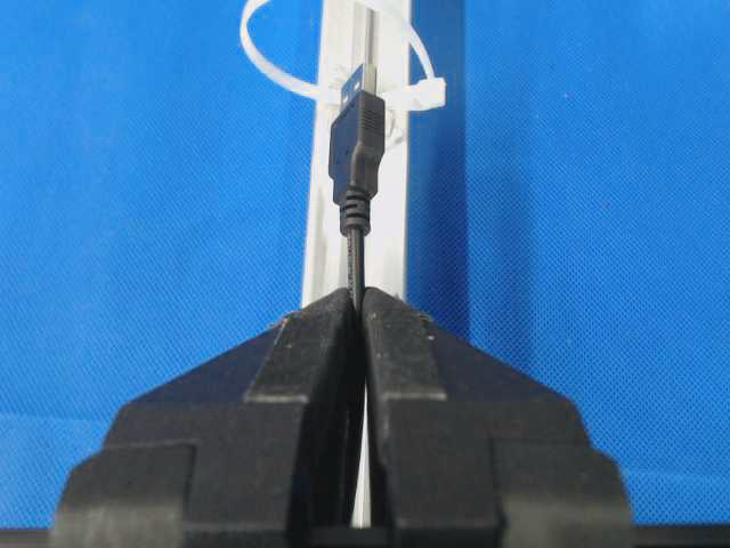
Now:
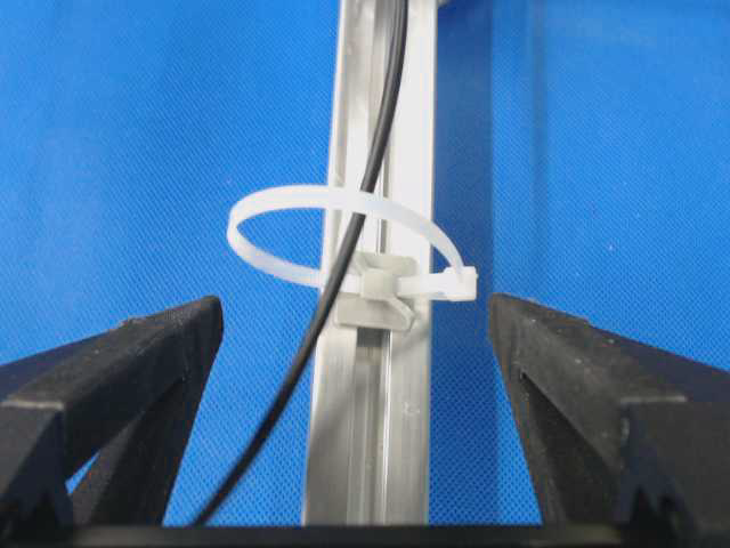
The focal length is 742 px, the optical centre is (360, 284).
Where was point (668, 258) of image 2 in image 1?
[616, 103]
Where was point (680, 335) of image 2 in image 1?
[624, 163]
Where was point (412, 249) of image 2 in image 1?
[393, 74]
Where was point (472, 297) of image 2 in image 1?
[442, 104]
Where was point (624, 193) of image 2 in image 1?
[578, 52]
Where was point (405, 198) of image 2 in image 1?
[387, 39]
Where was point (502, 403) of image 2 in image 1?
[472, 216]
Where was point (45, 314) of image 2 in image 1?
[84, 149]
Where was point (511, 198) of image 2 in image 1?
[481, 57]
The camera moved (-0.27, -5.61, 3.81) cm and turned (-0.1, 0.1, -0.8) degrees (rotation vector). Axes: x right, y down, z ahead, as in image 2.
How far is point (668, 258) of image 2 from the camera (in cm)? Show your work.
Same point in image 1: (616, 103)
Lens distortion: small
Without the rotation = (616, 103) rotated by (0.1, -0.1, 0.8) degrees = (617, 105)
Shift in y = 105 - 258 = -153 px
Pixels from centre = 105 - 284 = -179 px
Depth = (focal length · move down - pixels from centre · move ahead) / shift = (742 · (-5.61) - (-179) · 3.81) / (-153) = (-4162.62 - (-681.99)) / (-153) = -3480.63 / (-153) = 22.7 cm
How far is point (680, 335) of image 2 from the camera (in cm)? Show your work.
Same point in image 1: (624, 163)
Lens distortion: small
Without the rotation = (624, 163) rotated by (0.1, -0.1, 0.8) degrees = (624, 165)
Shift in y = 165 - 335 = -170 px
Pixels from centre = 165 - 284 = -119 px
Depth = (focal length · move down - pixels from centre · move ahead) / shift = (742 · (-5.61) - (-119) · 3.81) / (-170) = (-4162.62 - (-453.39)) / (-170) = -3709.23 / (-170) = 21.8 cm
